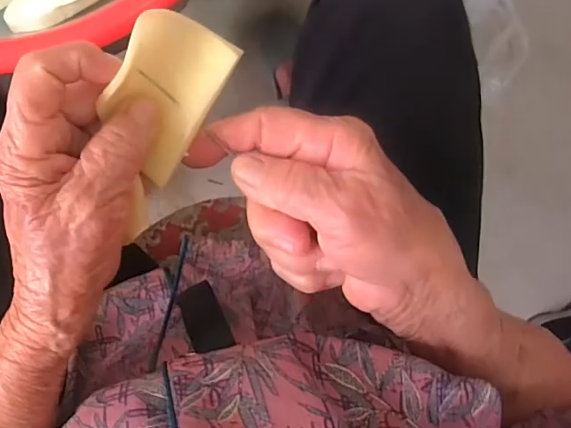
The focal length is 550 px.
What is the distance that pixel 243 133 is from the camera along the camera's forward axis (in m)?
0.24

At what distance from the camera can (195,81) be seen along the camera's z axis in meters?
0.23

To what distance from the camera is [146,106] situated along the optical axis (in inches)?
9.04

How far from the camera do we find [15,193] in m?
0.20

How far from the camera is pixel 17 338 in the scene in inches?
9.00

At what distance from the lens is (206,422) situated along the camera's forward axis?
0.703 feet

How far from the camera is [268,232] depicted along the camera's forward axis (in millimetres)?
245

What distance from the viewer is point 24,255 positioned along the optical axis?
21.0cm
